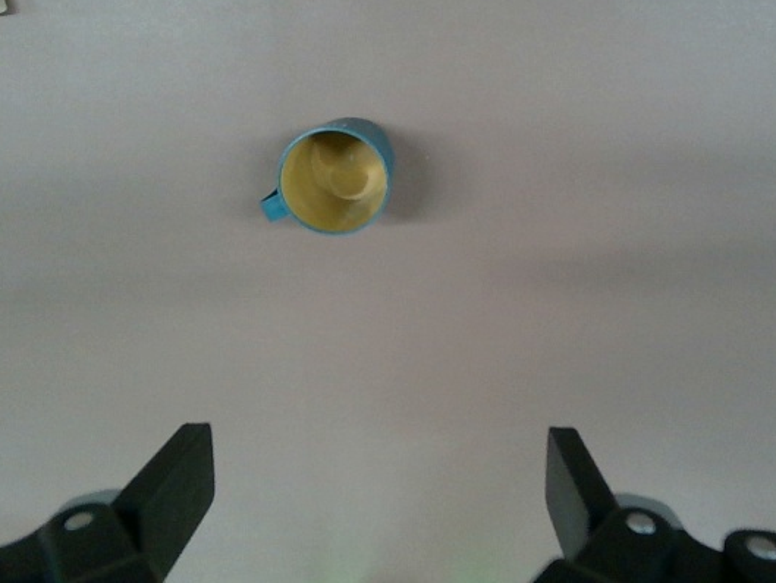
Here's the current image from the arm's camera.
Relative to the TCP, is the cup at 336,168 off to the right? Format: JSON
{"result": false}
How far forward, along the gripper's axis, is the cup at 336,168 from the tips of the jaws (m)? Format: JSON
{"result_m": 0.359}
